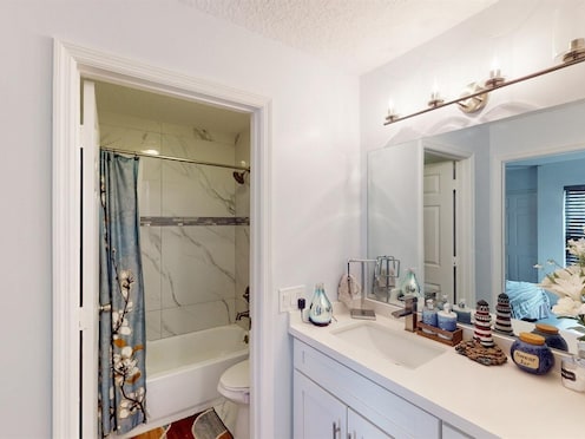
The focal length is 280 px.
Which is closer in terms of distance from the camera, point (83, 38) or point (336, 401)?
point (83, 38)

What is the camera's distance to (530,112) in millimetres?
1176

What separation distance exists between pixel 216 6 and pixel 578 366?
1.85 m

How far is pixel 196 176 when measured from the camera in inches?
103

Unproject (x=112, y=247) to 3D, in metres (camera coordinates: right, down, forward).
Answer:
(-1.15, 0.18, 1.63)

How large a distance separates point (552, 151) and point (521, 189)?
159 mm

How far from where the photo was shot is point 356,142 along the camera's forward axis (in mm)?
1777

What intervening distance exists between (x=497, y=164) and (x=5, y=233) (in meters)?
1.86

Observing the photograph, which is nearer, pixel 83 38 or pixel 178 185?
pixel 83 38

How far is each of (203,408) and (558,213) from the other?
2.34 metres

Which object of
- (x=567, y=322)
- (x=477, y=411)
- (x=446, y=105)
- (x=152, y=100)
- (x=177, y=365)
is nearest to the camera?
(x=477, y=411)

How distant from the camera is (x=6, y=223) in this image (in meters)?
0.77

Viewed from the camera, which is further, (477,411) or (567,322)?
(567,322)

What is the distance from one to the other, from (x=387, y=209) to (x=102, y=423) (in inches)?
84.0

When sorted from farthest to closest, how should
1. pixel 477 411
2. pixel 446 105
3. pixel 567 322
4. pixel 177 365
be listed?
pixel 177 365
pixel 446 105
pixel 567 322
pixel 477 411

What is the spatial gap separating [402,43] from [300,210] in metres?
1.00

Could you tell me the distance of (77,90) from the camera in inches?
35.0

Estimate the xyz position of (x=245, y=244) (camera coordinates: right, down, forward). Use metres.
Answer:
(-0.50, 0.26, 2.76)

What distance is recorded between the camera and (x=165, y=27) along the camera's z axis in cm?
108

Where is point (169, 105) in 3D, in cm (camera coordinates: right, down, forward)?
(-98, -89, 205)

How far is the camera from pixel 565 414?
2.82 feet

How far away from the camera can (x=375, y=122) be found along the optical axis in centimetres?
172

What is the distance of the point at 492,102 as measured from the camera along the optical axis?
1.28 metres
